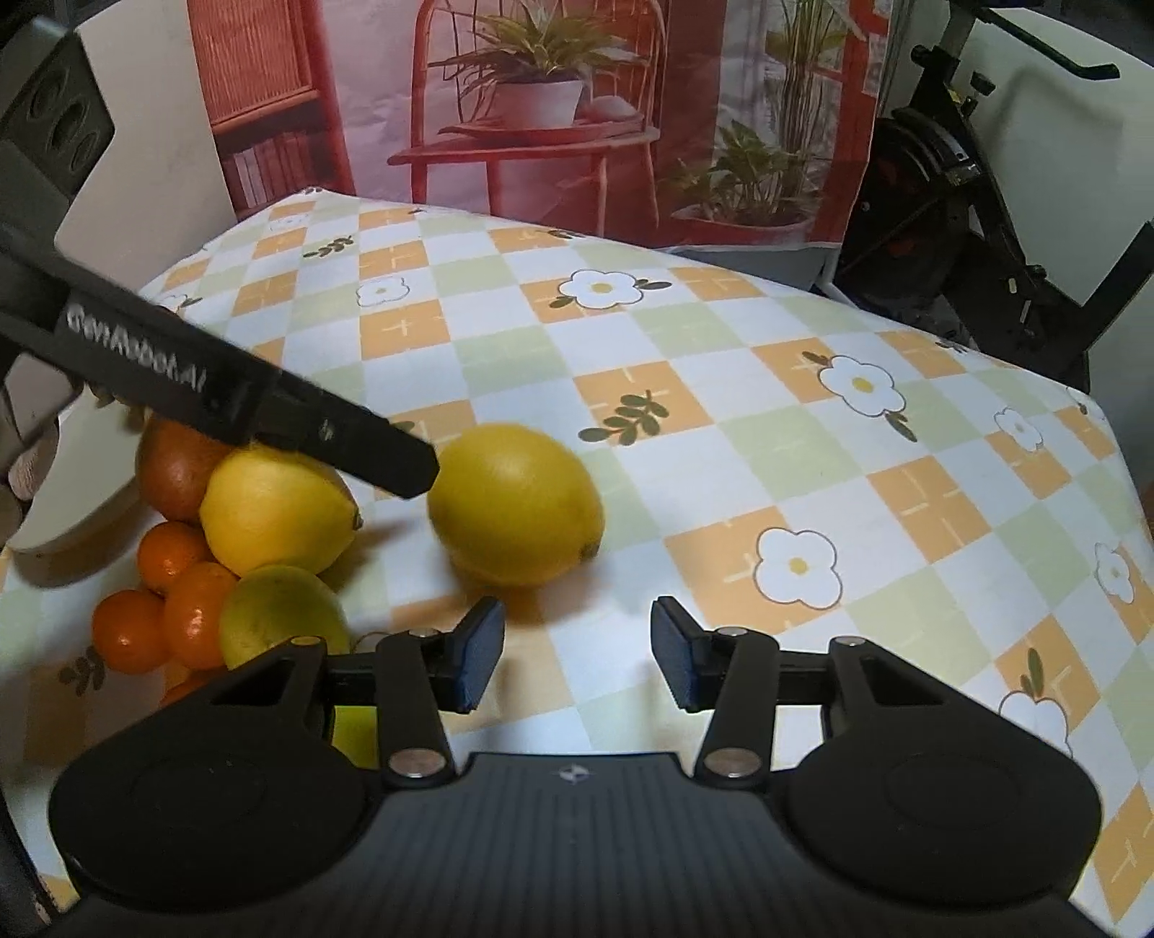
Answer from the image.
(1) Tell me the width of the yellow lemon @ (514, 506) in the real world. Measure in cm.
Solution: 4.8
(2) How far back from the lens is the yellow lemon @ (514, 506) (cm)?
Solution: 14.7
